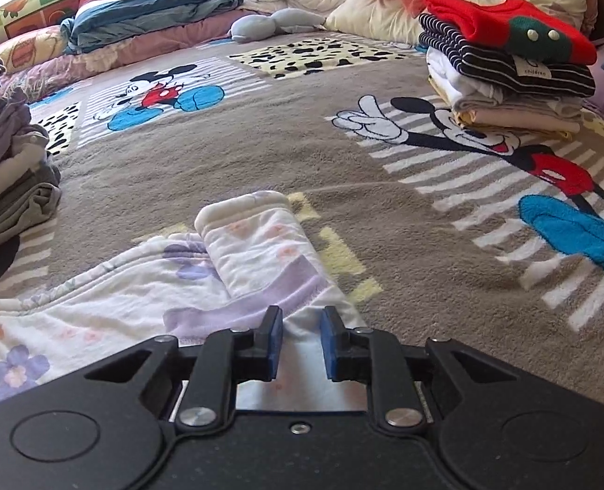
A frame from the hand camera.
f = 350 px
Say which is more distant from the camera: the spot at pixel (128, 223) or the spot at pixel (11, 340).
spot at pixel (128, 223)

Say which is more distant from the camera: the spot at pixel (87, 211) or the spot at pixel (433, 365).
spot at pixel (87, 211)

Say which is more distant from the camera: the spot at pixel (443, 100) or the spot at pixel (98, 104).
spot at pixel (98, 104)

Estimate depth: the spot at pixel (32, 296). (Unit: inches) Number only.
8.1

In three-dimensional space, how far apart are the spot at pixel (128, 223) and the spot at pixel (433, 365)? (Unit: inches) Number only.
10.2

Report the point-to-point distance between the spot at pixel (32, 296) and the spot at pixel (87, 211). (Unit: inches) Number only.
4.0

